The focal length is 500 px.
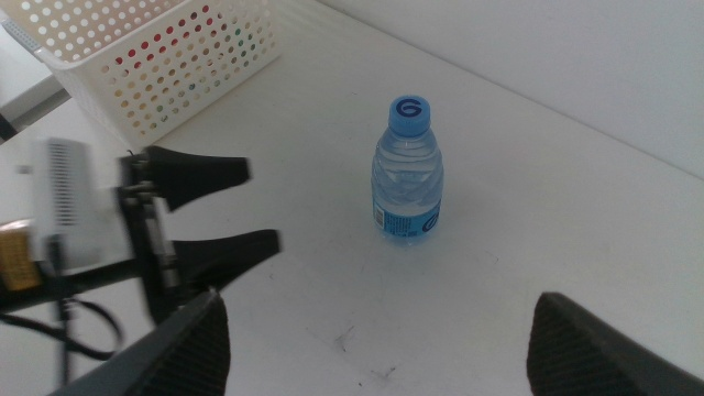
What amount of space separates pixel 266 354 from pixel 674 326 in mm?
365

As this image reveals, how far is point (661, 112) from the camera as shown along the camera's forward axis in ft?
1.65

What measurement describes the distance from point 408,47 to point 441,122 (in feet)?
0.48

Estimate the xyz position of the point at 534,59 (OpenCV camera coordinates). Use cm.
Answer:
(21.3, -15.8, 56.1)

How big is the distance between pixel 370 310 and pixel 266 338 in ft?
0.32

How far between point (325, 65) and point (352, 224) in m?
0.26

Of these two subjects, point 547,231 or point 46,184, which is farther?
point 547,231

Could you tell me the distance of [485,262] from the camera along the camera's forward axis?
1.605 ft

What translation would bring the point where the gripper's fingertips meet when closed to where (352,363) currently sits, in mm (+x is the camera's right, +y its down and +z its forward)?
(0, 111, 318)

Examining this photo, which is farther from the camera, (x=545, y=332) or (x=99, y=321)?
(x=99, y=321)

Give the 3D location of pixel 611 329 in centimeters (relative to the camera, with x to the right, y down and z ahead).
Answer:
(5.2, 2.5, 9.7)

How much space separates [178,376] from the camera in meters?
0.09

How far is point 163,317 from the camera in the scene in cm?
29.5

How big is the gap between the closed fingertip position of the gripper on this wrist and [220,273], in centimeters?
21.6

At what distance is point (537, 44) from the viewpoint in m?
0.55

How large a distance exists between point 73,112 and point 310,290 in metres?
0.41

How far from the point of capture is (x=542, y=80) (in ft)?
1.88

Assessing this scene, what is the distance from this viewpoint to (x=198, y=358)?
0.328ft

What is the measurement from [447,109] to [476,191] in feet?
0.42

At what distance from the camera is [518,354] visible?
0.43 meters

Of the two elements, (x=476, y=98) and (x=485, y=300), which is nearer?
(x=485, y=300)

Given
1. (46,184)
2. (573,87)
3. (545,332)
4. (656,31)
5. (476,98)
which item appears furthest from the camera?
(476,98)

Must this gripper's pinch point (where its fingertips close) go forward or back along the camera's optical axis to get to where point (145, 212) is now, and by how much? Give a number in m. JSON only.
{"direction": "forward", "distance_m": 0.192}

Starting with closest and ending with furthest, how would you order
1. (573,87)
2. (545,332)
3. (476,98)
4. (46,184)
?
(545,332), (46,184), (573,87), (476,98)

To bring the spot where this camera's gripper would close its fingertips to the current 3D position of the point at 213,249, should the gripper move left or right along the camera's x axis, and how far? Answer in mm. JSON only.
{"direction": "left", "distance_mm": 90}

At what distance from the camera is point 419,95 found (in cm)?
62.9

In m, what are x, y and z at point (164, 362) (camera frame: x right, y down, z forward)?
(-0.031, 0.028, 0.085)
